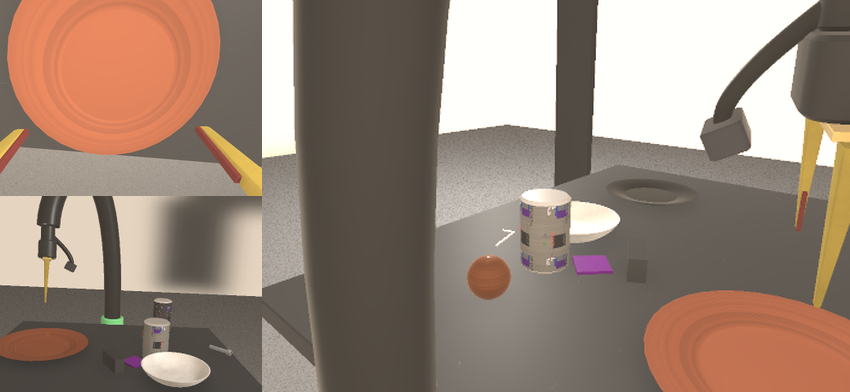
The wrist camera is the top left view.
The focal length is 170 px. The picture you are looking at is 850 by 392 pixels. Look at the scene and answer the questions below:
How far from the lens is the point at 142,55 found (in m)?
0.232

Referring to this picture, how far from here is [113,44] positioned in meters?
0.217

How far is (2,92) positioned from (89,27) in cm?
14.4

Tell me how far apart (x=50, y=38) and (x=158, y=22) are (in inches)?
5.18

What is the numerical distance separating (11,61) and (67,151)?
3.248 ft

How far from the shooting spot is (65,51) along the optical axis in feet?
0.674

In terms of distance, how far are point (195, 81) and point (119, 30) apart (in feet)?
0.431

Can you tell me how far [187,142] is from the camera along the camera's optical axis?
1.094 feet

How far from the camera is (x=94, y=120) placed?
258 millimetres

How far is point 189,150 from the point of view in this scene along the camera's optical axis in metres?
0.344

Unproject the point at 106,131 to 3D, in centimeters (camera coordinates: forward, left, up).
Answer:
(26.7, 3.9, -5.2)

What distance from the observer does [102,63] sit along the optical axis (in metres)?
0.224

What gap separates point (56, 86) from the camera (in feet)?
0.718

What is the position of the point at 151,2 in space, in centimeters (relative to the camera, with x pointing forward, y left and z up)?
(20.2, -2.2, 11.1)

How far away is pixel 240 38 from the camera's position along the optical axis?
0.262 meters

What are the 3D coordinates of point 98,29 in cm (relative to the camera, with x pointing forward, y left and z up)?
(20.4, 4.0, 8.3)
